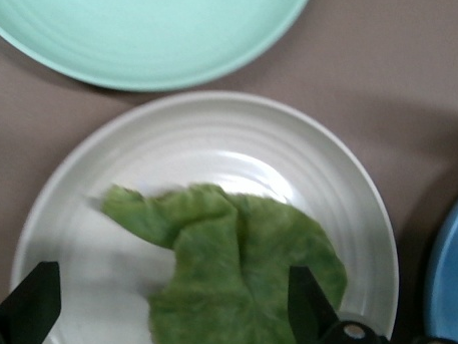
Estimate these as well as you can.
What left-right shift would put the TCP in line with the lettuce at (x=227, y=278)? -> 2.4 centimeters to the right
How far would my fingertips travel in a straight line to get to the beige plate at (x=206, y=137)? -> 7.7 centimeters
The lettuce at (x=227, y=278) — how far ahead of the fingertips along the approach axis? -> 2.9 centimeters
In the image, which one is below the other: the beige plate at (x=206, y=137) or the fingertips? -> the fingertips
